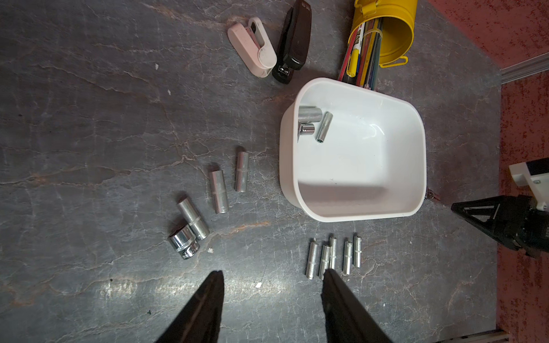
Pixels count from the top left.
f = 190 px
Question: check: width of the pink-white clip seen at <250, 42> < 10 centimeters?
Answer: yes

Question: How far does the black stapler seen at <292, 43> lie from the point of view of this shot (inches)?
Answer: 9.7 inches

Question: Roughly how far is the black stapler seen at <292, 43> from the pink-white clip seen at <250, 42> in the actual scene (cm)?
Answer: 5.4 centimeters

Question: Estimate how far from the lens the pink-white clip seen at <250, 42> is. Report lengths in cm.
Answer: 24.5 centimeters

